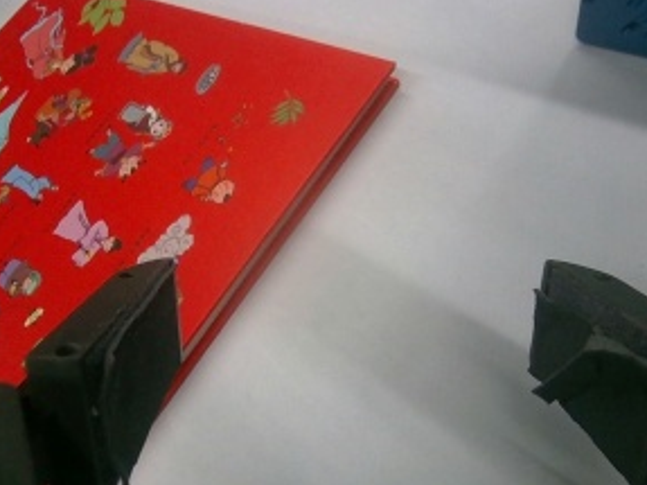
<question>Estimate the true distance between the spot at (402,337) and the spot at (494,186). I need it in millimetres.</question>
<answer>53 millimeters.</answer>
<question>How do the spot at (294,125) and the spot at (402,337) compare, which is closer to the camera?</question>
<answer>The spot at (402,337).</answer>
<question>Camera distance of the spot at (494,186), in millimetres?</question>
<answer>146 millimeters.</answer>
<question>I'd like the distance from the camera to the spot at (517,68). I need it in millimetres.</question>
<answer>161 millimeters.</answer>
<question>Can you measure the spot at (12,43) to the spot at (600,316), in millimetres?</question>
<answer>309 millimeters.</answer>
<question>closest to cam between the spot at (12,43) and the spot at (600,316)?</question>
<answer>The spot at (600,316).</answer>
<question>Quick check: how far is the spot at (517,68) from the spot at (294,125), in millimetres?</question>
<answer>75 millimeters.</answer>
